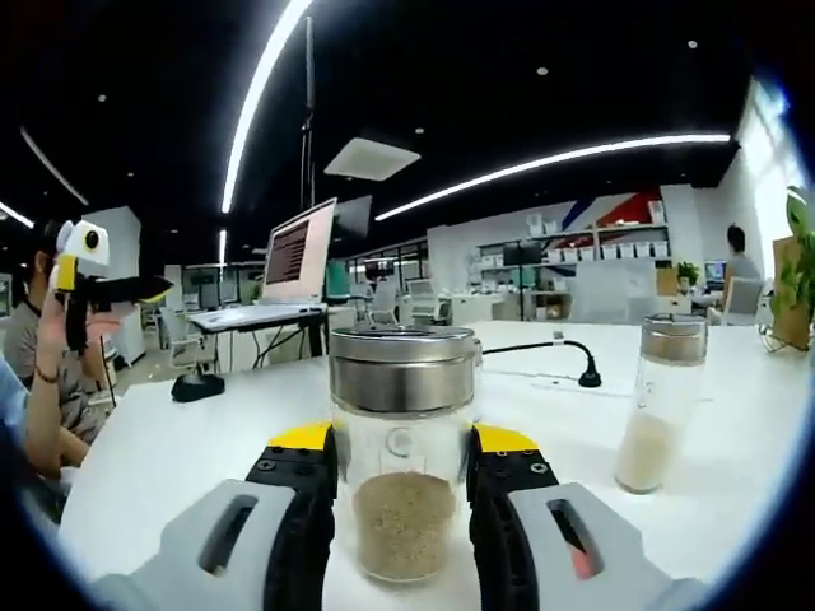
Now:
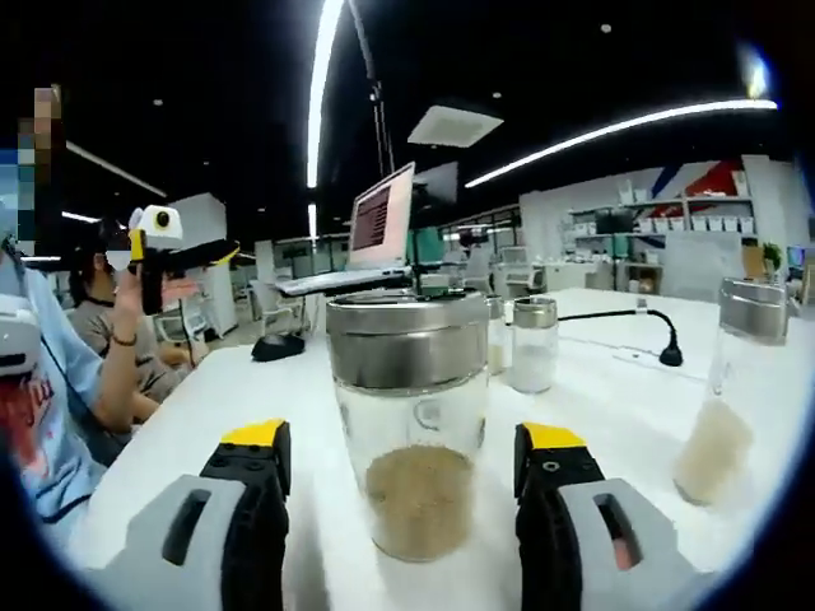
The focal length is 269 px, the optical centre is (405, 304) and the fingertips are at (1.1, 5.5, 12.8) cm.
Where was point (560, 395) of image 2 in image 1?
[488, 421]
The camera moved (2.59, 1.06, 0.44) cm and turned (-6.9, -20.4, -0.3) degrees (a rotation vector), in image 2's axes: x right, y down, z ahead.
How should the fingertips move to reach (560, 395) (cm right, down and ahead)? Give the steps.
Match in image 1: (488, 421)
Lens distortion: too large to triangulate
Depth ≈ 22.0 cm
Right of the camera ≈ 15.3 cm
Down from the camera ≈ 8.9 cm
Offset = (right, down, depth) − fingertips = (15.3, 8.9, 22.0) − (1.1, 5.5, 12.8) = (14.2, 3.4, 9.2) cm
Would closing now pinch that exact spot? no
